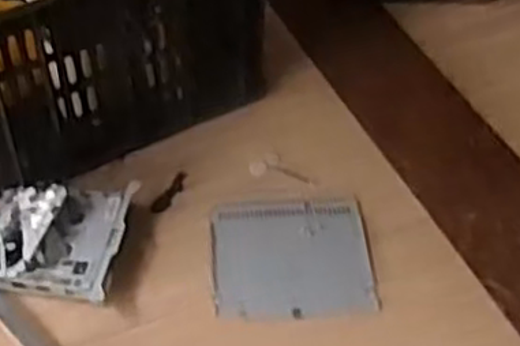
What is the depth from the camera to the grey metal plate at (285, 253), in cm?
102.5
